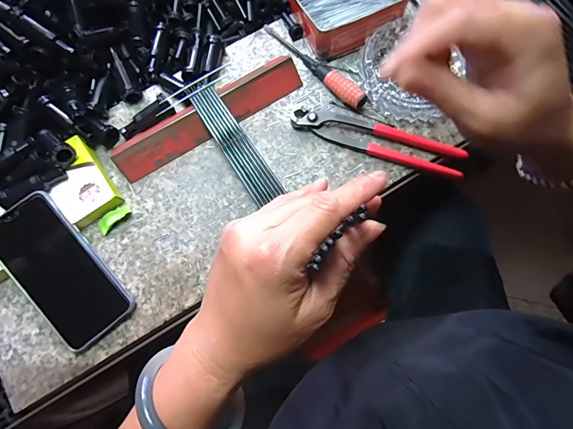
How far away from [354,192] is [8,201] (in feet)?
1.233

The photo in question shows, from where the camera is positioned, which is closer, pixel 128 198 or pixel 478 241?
pixel 128 198

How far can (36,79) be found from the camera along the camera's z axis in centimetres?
40.9

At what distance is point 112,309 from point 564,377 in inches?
15.25

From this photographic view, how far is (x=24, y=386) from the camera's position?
36.5 cm

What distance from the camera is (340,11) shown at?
0.408 metres

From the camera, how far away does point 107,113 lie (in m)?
0.433

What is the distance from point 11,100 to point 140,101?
0.413 ft

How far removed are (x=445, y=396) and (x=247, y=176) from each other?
0.277 meters

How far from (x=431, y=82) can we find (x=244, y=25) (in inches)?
14.02

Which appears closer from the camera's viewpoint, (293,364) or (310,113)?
(310,113)

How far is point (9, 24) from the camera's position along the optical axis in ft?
1.305

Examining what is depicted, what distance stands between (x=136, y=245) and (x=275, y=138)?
195mm

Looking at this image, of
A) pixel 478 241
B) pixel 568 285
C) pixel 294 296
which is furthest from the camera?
pixel 478 241

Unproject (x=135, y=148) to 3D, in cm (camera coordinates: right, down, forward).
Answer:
(-16.6, -7.4, 39.7)

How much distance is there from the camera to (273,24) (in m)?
0.452

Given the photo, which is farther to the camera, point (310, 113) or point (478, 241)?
point (478, 241)

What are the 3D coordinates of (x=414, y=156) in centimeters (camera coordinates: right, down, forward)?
(14.6, -6.6, 39.7)

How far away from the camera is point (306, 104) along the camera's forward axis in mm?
422

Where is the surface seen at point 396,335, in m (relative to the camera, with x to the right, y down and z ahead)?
(0.142, 0.156, 0.453)

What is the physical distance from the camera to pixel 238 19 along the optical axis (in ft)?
1.502

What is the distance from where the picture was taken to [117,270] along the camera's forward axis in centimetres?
38.7

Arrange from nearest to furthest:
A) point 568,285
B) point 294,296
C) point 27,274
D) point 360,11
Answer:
point 294,296
point 568,285
point 27,274
point 360,11
